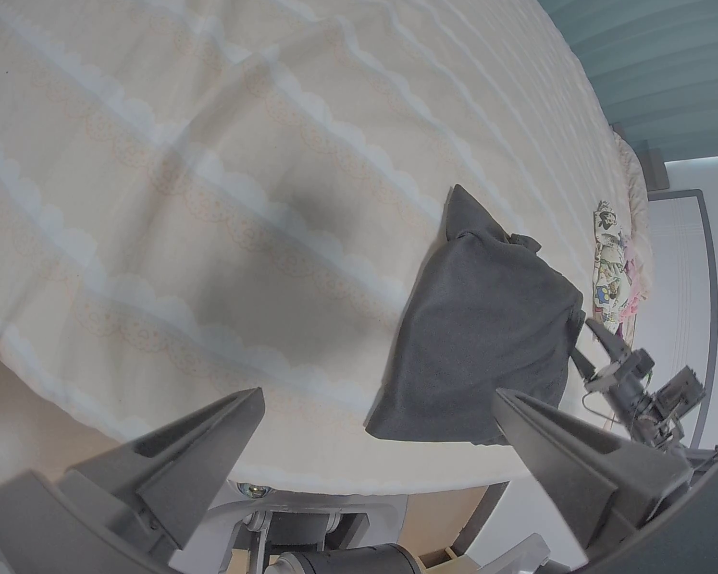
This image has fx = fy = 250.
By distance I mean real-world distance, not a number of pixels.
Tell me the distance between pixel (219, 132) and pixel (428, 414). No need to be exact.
They're about 9 inches apart.
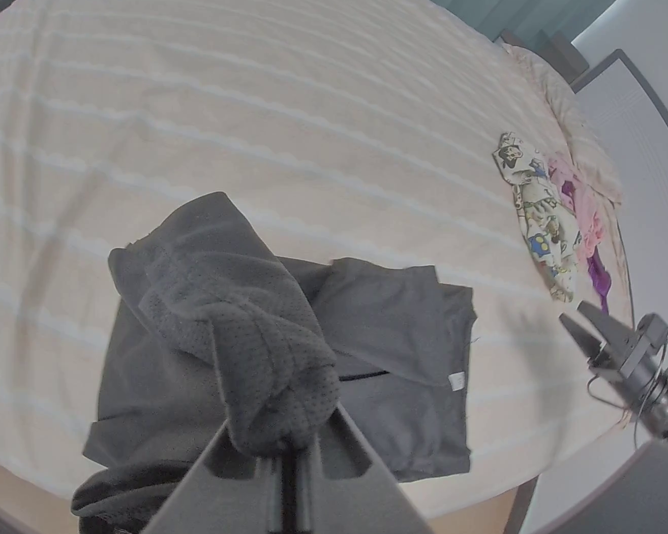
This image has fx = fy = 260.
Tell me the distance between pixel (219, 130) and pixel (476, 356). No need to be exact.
They're about 17 inches apart.
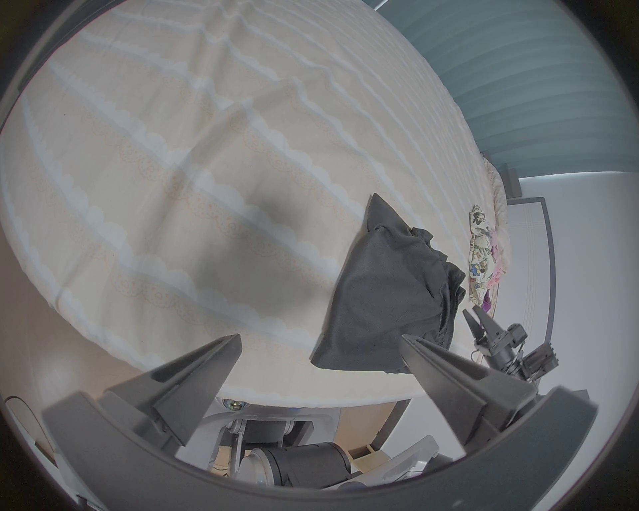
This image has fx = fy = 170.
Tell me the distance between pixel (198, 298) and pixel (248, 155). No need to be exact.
They're about 5 inches apart.
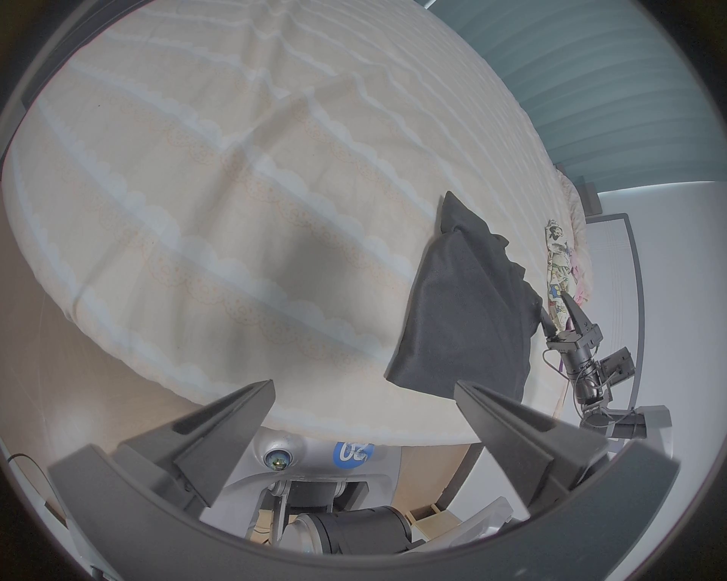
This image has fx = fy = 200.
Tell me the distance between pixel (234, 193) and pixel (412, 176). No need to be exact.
They're about 7 inches apart.
